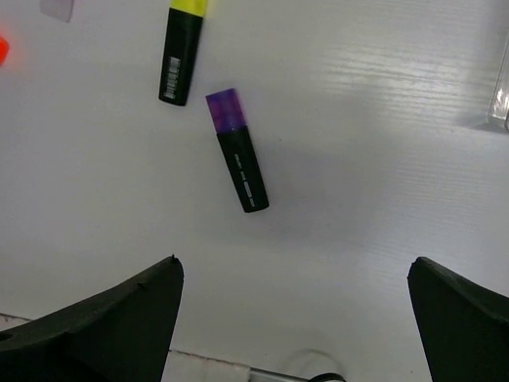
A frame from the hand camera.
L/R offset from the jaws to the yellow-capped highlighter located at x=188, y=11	Left: 8 cm.
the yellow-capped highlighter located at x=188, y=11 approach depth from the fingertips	23 cm.
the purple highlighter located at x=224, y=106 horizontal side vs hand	Left.
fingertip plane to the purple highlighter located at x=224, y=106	19 cm.
